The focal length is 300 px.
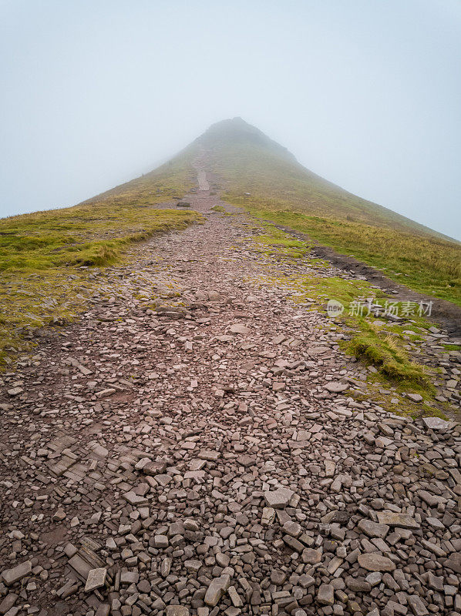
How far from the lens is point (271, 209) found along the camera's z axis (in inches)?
1971

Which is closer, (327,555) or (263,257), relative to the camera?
(327,555)

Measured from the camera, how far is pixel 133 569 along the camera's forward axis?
185 inches

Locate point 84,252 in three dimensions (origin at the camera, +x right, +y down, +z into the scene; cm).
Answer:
(-973, -367, 1975)

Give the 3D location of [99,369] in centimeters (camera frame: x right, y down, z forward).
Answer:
(-421, 199, 950)

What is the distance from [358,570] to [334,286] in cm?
1408

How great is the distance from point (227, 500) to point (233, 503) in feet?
0.37

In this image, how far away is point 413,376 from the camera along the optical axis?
28.8 feet

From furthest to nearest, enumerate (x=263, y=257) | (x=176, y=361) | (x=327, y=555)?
(x=263, y=257) > (x=176, y=361) > (x=327, y=555)

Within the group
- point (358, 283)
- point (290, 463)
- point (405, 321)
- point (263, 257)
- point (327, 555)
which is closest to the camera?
point (327, 555)

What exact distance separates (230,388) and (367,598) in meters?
5.33

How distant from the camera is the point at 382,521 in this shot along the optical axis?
209 inches

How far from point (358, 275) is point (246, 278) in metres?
7.68

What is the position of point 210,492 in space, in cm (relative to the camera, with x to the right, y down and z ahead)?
(-41, 371, 596)

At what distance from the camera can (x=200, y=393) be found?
8.82m

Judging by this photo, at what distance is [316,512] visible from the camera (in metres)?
5.54

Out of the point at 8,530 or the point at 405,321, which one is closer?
the point at 8,530

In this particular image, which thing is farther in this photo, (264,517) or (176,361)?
(176,361)

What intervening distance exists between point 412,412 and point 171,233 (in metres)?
27.5

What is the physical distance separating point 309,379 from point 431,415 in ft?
10.4

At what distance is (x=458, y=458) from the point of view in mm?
6359

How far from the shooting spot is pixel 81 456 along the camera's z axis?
654cm

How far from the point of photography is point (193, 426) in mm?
7594
